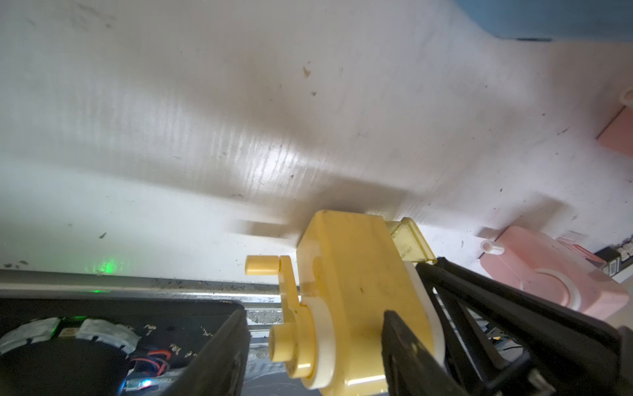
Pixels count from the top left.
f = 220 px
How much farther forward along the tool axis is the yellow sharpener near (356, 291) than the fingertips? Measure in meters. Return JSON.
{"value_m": 0.012}
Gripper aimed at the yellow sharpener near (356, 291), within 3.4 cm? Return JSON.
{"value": true}
